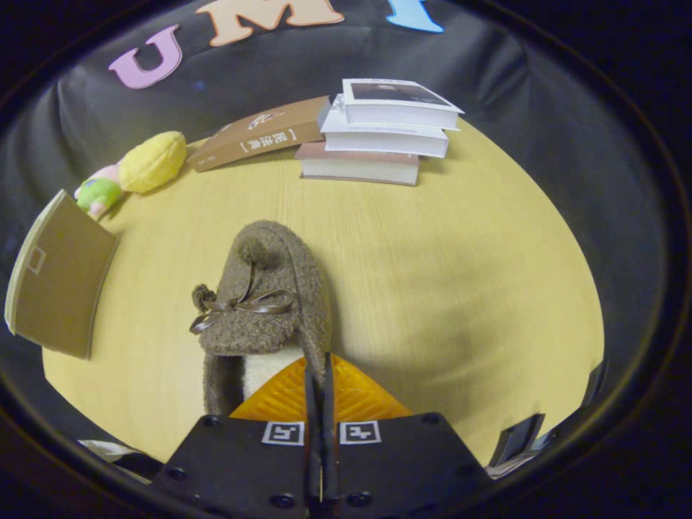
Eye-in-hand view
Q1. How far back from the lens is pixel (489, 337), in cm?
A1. about 20.0 centimeters

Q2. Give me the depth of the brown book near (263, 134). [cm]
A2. about 30.6 centimeters

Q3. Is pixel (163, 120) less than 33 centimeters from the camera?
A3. no

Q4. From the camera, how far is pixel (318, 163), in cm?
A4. about 29.6 centimeters

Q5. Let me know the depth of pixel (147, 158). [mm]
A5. about 298 millimeters

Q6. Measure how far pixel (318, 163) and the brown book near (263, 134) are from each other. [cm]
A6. about 11.8 centimeters

